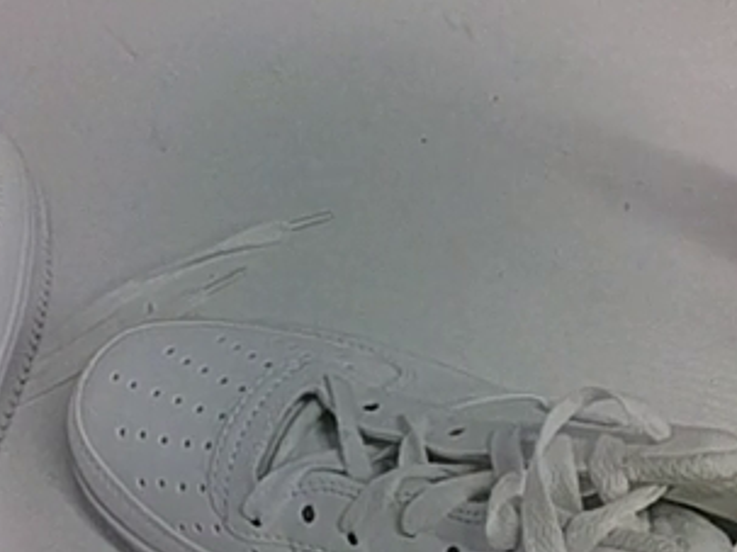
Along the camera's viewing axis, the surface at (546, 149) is 35 centimeters out.
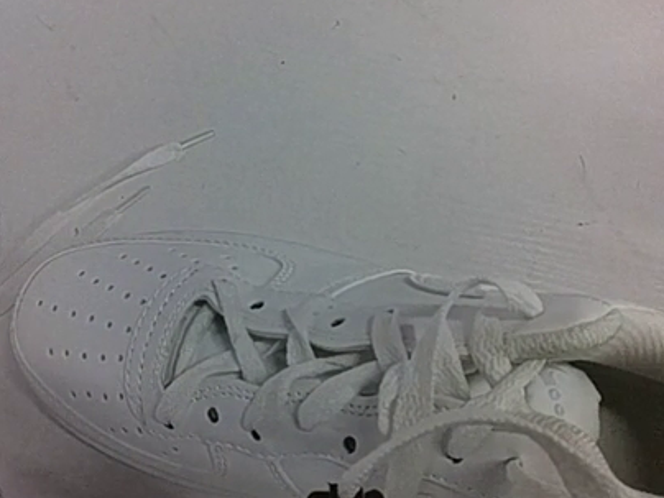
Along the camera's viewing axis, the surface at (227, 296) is 16 centimeters out.
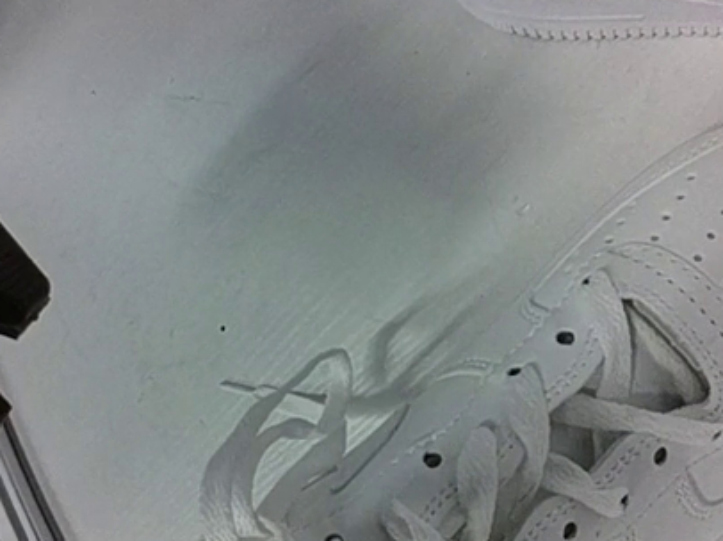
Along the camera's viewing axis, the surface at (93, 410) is 29 centimeters out.
